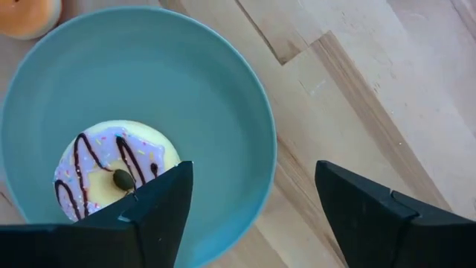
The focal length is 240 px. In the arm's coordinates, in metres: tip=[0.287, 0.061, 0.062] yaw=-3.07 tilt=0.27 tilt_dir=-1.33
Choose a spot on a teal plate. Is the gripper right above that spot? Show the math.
Teal plate: pixel (216, 97)
Going straight down, the gripper lands at: (256, 151)
Offset right in the picture ≈ -0.028 m
Offset up in the picture ≈ 0.037 m
Picture right, in the arm's axes = (cos(yaw), sin(yaw)) = (cos(-3.07), sin(-3.07)) = (-0.997, -0.072)
Picture up, in the arm's axes = (-sin(yaw), cos(yaw)) = (0.072, -0.997)
Move = offset right × picture right + offset up × picture up = -0.028 × (-0.997, -0.072) + 0.037 × (0.072, -0.997) = (0.031, -0.035) m
Target = tip + move = (0.287, 0.061) + (0.031, -0.035) = (0.318, 0.026) m
Length of the move = √(0.031² + (-0.035)²) = 0.047 m
Lined up (within 0.02 m)? 0.047 ≥ 0.02, so no
